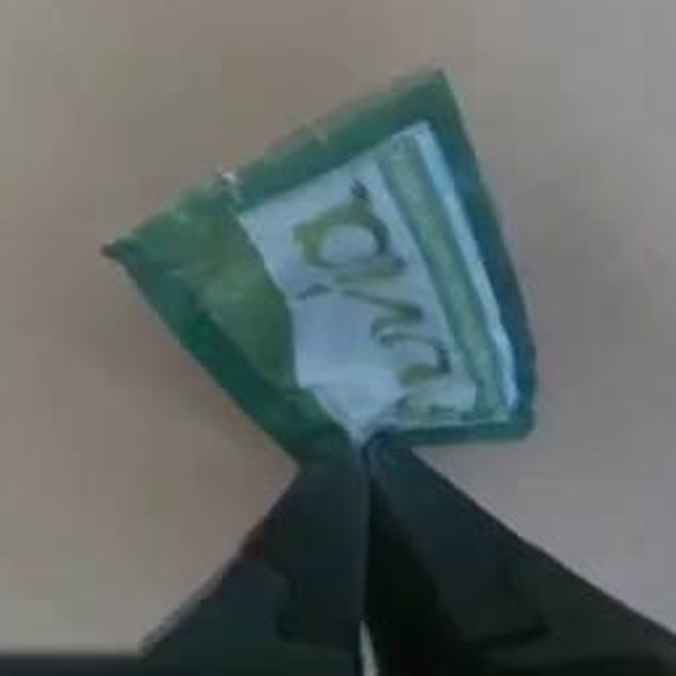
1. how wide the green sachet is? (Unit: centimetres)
3.7cm
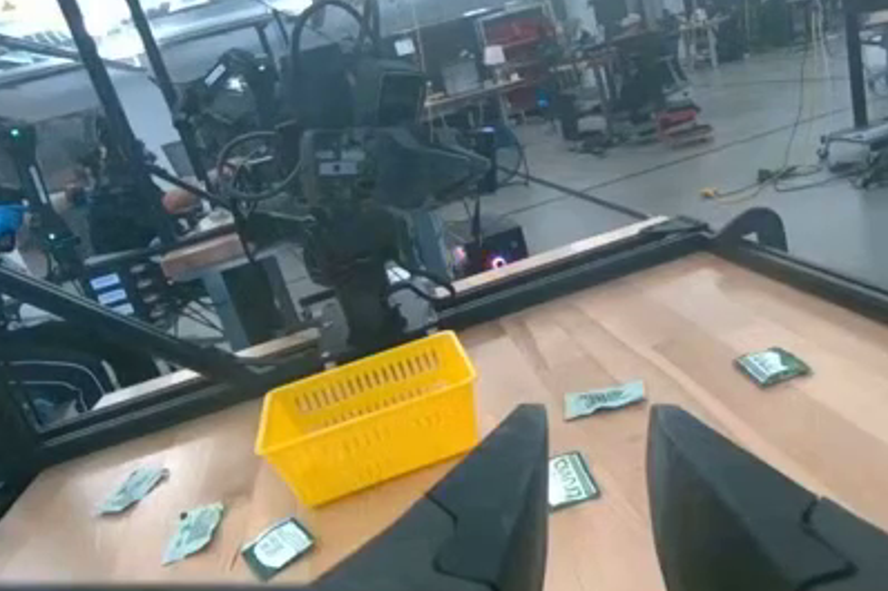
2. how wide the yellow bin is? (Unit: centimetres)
14.4cm
